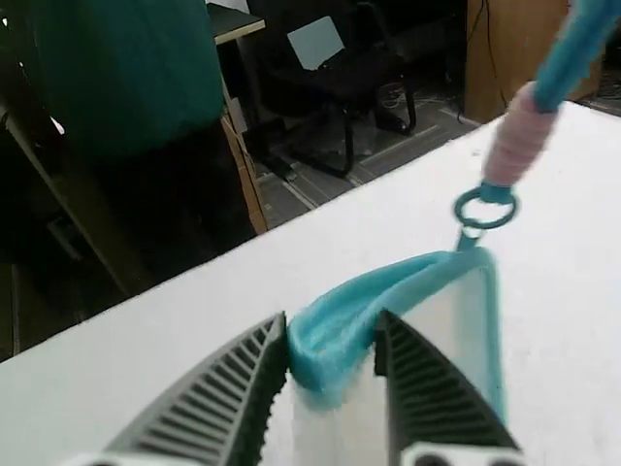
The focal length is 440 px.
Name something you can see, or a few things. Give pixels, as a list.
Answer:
- ring (484, 210)

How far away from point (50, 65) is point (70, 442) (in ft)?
2.559

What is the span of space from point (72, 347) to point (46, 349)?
3.8cm

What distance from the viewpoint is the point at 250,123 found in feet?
8.268

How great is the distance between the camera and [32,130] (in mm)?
1186

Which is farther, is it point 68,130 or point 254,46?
point 254,46

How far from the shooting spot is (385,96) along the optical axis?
2937 millimetres

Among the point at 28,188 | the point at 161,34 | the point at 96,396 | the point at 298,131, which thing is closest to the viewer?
the point at 96,396

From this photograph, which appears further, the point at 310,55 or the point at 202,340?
the point at 310,55

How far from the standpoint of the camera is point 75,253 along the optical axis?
2.039m

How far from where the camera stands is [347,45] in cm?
251.5

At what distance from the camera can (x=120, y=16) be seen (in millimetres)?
905

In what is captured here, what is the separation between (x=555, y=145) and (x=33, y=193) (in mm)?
1948

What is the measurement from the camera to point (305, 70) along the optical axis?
230.9cm

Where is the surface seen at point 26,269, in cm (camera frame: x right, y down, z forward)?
(-110.6, 13.9, 171.4)

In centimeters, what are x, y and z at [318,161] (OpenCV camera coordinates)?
(4.5, -39.5, 240.1)

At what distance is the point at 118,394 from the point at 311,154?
7.021ft

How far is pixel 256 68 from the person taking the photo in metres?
2.281
